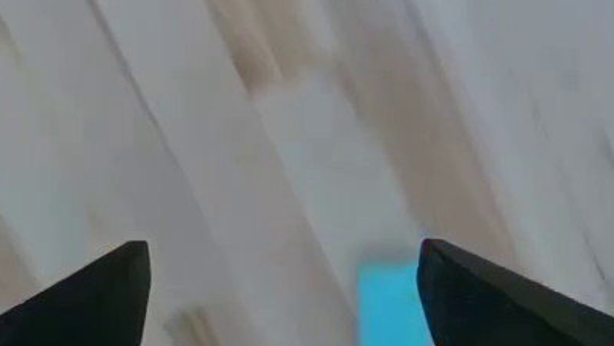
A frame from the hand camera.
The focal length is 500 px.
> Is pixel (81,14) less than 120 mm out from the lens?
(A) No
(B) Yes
(A) No
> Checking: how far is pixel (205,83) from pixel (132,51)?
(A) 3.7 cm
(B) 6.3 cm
(A) 3.7 cm
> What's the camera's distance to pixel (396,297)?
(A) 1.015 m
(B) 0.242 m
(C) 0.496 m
(B) 0.242 m
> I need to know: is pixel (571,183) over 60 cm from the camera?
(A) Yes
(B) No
(B) No
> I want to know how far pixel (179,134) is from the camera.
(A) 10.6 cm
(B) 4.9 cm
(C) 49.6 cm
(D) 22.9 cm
(D) 22.9 cm
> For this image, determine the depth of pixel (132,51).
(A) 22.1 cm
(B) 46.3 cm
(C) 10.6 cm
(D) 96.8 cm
(A) 22.1 cm
